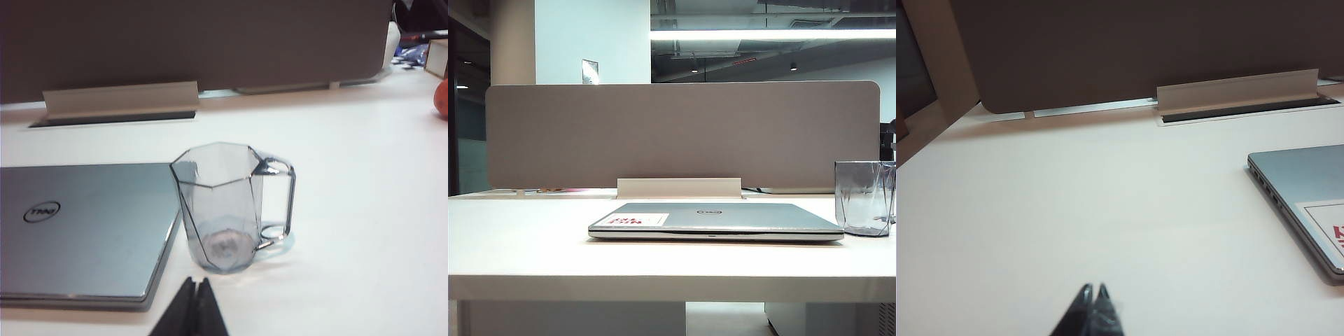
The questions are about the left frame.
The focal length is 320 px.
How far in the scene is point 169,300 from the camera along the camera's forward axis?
10.94 inches

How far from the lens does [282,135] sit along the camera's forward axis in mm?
557

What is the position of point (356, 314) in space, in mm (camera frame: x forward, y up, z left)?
(251, -116, -101)

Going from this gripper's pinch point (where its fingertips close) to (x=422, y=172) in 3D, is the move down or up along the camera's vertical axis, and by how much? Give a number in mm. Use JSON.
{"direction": "up", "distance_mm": 30}

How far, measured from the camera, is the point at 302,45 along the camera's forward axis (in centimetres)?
69.7

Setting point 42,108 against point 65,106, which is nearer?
point 65,106

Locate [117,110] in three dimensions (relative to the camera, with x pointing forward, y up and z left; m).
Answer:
(0.756, 0.133, 0.262)

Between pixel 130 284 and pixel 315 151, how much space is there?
1.102 ft

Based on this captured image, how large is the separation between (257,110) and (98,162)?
33.5 centimetres

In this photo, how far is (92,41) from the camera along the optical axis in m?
0.719

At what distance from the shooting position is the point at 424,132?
1.712 ft

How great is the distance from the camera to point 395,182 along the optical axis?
40.6 centimetres

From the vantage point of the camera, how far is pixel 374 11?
65.5cm

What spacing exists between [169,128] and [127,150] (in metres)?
0.106

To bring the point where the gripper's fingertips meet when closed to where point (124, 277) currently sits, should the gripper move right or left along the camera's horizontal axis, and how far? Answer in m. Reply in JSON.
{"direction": "left", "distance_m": 0.083}

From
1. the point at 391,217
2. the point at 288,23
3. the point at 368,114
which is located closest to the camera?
the point at 391,217

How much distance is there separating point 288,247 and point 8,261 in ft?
0.900

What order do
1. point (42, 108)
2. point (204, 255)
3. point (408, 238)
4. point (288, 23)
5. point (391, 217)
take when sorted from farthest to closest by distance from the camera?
1. point (42, 108)
2. point (288, 23)
3. point (391, 217)
4. point (408, 238)
5. point (204, 255)

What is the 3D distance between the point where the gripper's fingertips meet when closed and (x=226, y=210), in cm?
16.8

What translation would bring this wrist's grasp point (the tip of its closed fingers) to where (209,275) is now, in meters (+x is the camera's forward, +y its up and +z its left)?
(0.202, -0.064, 0.008)

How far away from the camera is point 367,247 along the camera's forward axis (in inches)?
12.31

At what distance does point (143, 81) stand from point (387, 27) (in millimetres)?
550

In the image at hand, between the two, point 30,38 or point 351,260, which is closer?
point 351,260

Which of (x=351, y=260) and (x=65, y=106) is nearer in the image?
(x=351, y=260)

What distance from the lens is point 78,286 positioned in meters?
0.277

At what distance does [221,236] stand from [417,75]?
763 mm

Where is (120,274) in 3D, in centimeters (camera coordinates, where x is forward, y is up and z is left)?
(28.5, -9.6, 9.6)
